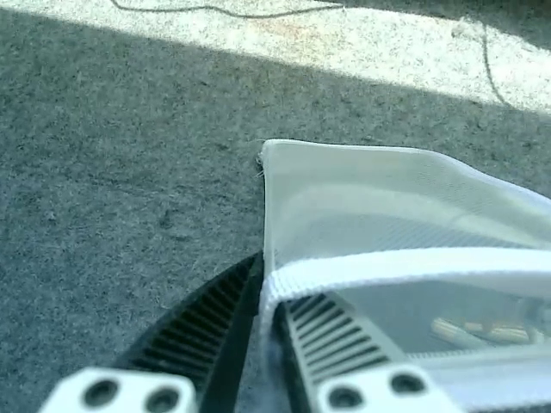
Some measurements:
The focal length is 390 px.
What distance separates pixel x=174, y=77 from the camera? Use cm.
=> 31 cm
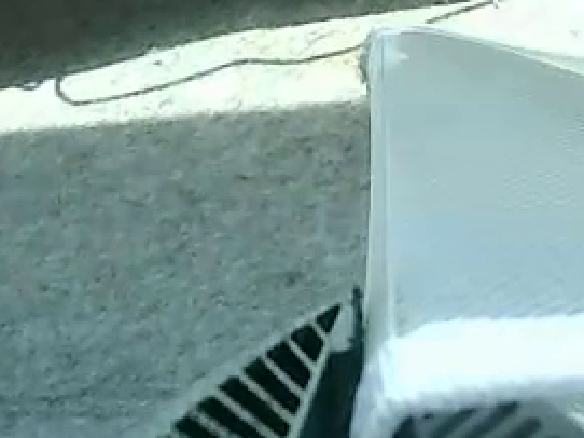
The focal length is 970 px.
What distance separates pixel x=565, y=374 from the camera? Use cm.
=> 11 cm
